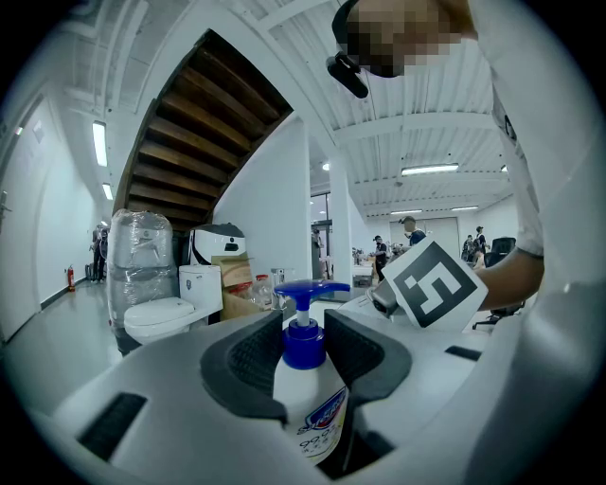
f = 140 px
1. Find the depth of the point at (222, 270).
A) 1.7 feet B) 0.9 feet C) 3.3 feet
C) 3.3 feet
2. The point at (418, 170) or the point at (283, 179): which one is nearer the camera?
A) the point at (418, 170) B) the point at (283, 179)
B) the point at (283, 179)
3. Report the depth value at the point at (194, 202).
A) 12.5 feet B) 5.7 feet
B) 5.7 feet
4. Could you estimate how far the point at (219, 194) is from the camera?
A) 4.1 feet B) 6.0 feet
B) 6.0 feet
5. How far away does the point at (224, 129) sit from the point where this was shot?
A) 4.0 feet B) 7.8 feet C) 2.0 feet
A) 4.0 feet
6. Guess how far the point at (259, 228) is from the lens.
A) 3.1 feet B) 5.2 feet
B) 5.2 feet
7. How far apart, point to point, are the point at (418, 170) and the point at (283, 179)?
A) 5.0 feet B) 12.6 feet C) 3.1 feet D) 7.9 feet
D) 7.9 feet
